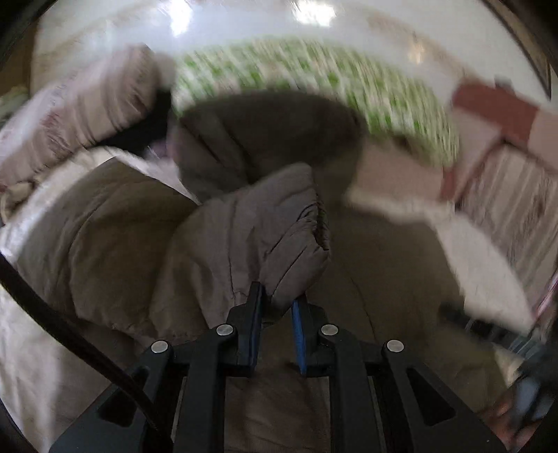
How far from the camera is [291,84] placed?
31.0 centimetres

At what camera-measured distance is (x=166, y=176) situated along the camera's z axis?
381 millimetres

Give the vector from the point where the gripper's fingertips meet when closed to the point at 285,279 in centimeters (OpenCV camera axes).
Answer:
(0.4, -1.4, -3.3)

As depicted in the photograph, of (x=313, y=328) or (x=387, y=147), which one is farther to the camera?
(x=387, y=147)

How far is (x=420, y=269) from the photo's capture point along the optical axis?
228 millimetres

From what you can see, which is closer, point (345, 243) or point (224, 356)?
point (224, 356)

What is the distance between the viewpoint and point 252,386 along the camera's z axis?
0.452 ft

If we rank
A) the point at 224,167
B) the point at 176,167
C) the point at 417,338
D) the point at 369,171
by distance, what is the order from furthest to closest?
1. the point at 369,171
2. the point at 176,167
3. the point at 224,167
4. the point at 417,338

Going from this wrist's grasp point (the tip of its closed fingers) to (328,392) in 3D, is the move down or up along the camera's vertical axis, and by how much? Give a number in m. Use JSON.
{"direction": "down", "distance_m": 0.102}

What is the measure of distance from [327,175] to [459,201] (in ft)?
1.754

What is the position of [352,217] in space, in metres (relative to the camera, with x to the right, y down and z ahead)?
(0.121, -0.026, 0.333)

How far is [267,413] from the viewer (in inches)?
4.81

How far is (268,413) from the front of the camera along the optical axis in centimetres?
12.2

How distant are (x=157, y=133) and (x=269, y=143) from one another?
0.361 m

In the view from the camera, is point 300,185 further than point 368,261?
No

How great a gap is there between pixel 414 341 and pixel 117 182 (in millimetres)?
350

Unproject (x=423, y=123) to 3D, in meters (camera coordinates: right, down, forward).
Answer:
(0.285, -0.215, 0.307)

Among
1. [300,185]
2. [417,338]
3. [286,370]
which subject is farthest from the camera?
[417,338]

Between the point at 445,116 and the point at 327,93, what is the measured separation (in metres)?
0.326

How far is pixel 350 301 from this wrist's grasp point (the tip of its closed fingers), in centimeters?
9.8

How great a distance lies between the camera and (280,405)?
5.06 inches

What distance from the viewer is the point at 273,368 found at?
5.72 inches

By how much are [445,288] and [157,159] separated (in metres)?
0.604

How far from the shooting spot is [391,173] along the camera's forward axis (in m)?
0.440

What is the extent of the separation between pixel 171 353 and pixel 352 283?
18.6cm

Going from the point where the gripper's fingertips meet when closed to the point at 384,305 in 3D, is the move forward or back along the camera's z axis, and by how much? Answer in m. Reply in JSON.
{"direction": "forward", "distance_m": 0.062}

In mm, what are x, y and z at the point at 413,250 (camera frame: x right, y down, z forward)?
(187, 23, 253)
